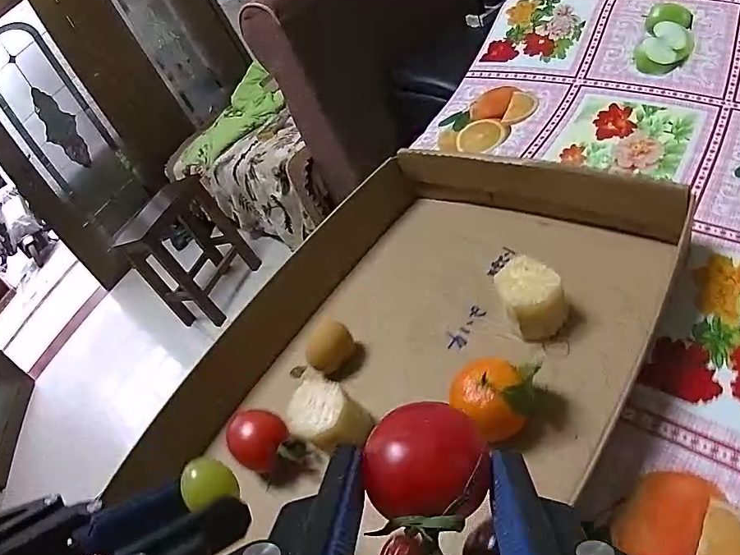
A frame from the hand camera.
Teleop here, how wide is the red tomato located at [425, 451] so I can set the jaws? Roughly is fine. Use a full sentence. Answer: To fit around the red tomato located at [425, 451], the fingers should spread 3cm.
